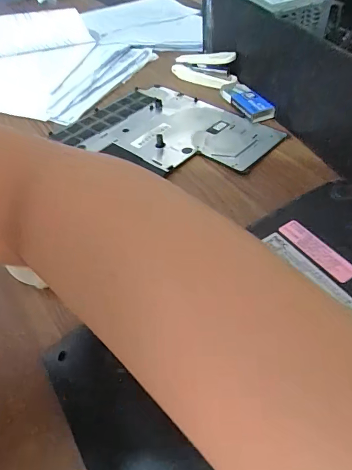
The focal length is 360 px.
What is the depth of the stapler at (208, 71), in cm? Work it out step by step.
Endpoints: (173, 64), (233, 61)
Real size ≈ 8.0 cm
Size in the image = √((233 − 173)² + (64 − 61)²) = 60 px
Depth = focal length × real size ÷ size in the image = 360 × 8.0 ÷ 60 = 48.0 cm
